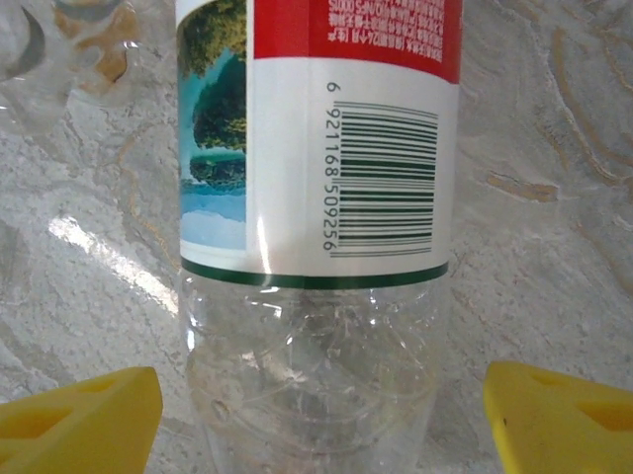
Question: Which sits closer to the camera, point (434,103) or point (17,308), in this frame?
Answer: point (434,103)

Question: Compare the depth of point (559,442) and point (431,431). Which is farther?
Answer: point (431,431)

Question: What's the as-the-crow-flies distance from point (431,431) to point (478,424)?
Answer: 16 millimetres

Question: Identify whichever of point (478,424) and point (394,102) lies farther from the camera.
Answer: point (478,424)

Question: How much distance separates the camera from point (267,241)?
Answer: 66 millimetres

